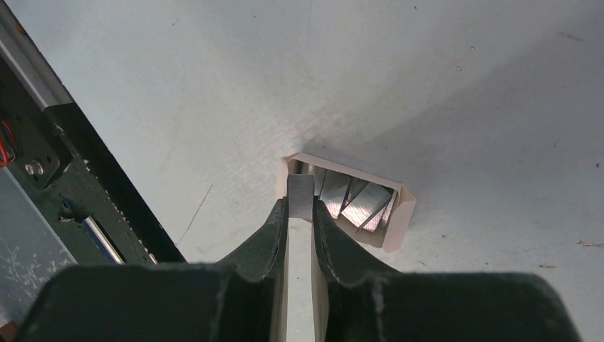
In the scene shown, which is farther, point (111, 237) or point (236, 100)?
point (111, 237)

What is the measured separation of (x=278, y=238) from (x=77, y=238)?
0.968ft

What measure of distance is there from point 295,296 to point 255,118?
12.0cm

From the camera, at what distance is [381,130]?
0.462 feet

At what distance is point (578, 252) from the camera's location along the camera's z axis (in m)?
0.12

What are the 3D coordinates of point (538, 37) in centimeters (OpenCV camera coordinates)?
(8.2, -4.7, 10.6)

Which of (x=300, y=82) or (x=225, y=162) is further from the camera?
(x=225, y=162)

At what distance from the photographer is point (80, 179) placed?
26.0cm

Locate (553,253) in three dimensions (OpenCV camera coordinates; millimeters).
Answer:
(106, 35, 129)

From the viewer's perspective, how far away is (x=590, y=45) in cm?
10.2

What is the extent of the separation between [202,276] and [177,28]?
17.1 cm

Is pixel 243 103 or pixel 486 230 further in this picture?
pixel 243 103

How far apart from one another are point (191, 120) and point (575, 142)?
18.5 centimetres

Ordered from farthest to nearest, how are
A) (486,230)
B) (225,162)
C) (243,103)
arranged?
(225,162) → (243,103) → (486,230)

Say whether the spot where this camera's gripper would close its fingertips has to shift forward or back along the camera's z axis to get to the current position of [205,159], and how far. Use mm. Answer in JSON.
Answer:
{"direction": "forward", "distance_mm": 44}

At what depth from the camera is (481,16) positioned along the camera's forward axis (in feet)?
0.36

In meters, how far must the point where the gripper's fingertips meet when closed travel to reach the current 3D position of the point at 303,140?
0.03

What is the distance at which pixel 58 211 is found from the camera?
28.8 cm

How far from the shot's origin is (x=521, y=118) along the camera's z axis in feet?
0.38

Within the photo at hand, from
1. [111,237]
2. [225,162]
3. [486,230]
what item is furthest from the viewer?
[111,237]

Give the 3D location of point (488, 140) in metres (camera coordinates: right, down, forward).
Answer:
(0.075, -0.012, 0.124)

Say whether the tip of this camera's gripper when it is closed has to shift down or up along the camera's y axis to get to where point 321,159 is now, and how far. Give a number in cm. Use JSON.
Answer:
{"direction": "up", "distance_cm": 2.3}

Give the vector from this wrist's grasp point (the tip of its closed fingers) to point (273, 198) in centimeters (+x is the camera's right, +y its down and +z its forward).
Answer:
(-1.7, -0.1, 3.3)

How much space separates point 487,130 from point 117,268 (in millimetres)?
133

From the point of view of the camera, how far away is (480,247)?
142mm

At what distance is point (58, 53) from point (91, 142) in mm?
70

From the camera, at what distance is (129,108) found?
20.6cm
